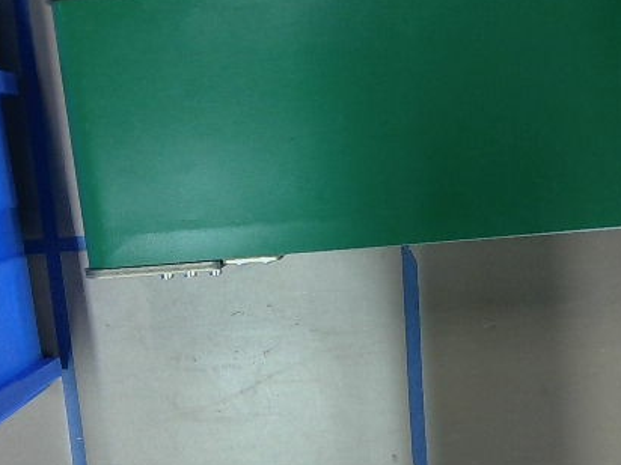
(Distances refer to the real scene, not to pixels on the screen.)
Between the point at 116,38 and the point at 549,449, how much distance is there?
374 millimetres

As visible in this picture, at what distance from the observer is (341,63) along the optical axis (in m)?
0.382

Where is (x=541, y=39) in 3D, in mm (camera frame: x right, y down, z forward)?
(124, -103, 370)

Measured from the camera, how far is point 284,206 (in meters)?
0.393

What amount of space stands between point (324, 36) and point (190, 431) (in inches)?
11.05

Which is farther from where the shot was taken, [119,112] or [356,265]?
[356,265]

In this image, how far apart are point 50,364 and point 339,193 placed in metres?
0.234

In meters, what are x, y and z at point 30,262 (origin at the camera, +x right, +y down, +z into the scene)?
(-0.188, 0.021, 0.484)

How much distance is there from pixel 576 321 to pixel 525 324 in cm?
3.4

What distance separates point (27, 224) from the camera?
48.1 cm

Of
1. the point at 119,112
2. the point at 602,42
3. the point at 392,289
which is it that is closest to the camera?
the point at 602,42

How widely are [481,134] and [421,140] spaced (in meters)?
0.033

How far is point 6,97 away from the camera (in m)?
0.472

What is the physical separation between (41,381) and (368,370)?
0.697ft

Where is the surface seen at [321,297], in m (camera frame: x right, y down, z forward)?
(0.008, 0.043, 0.466)

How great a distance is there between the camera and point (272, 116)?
38.9 cm

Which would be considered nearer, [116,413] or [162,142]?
[162,142]

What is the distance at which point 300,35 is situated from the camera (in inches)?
15.04

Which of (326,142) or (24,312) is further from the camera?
(24,312)

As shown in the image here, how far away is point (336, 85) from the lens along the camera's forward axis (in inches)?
15.10

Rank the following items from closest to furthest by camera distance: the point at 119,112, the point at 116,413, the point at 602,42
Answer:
the point at 602,42 < the point at 119,112 < the point at 116,413

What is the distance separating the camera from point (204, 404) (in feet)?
1.585

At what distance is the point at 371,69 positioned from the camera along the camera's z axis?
38.1 centimetres
